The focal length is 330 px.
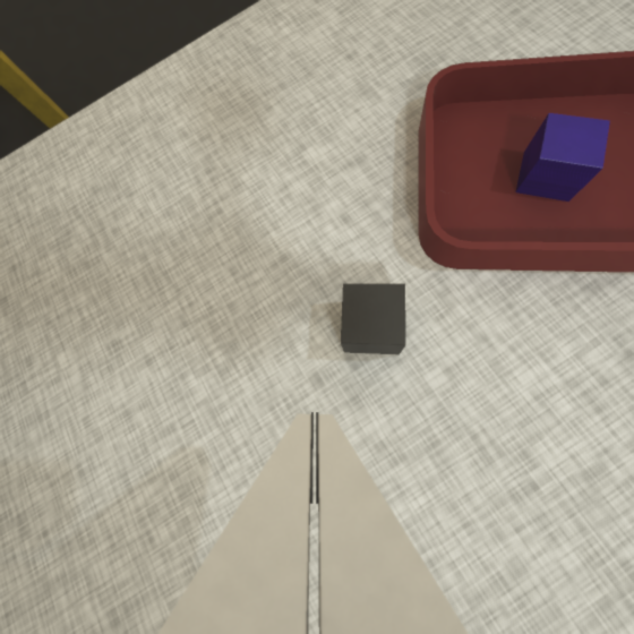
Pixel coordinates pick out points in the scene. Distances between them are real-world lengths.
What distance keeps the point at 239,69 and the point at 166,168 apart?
0.13 meters

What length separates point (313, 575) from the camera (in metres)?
0.21

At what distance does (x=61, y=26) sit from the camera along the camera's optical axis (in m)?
1.67

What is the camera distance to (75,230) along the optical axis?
0.31 m

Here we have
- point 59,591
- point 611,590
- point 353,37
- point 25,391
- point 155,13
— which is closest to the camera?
point 611,590

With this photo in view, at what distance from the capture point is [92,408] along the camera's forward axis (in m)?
0.26

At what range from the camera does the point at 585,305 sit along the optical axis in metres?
0.23

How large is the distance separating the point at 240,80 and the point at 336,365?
0.30 m

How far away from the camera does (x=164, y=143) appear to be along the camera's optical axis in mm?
322

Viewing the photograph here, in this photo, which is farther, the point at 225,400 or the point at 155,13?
the point at 155,13

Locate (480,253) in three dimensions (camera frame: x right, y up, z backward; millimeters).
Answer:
(109, 43, -223)

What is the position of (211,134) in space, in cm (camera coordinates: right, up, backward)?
(-10.1, 17.4, -31.7)

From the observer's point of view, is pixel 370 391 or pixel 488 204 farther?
pixel 488 204

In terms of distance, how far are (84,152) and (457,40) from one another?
374mm

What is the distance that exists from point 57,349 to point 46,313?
3.7cm

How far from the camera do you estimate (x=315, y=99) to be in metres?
0.31

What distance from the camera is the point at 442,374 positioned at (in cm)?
23.4
